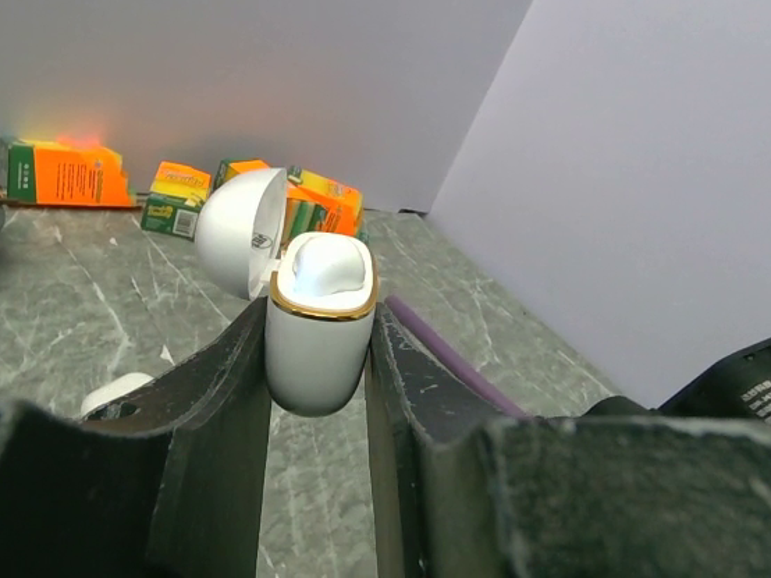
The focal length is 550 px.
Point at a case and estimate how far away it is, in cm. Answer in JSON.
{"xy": [320, 343], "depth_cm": 10.6}
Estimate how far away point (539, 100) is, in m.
0.923
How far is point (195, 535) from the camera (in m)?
0.070
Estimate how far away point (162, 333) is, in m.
0.544
